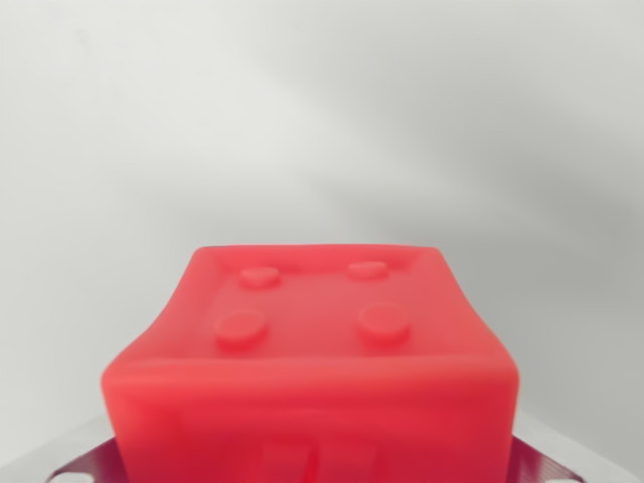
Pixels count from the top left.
The point at (446, 284) further away than the point at (297, 409)? (yes/no) Yes.
What's the distance to the point at (495, 187) from the camera position? Report lengths in mm. 215 mm.
Along the optical axis, what's the offset from the point at (258, 324) to the point at (334, 42)? Report lengths in mm. 120 mm.
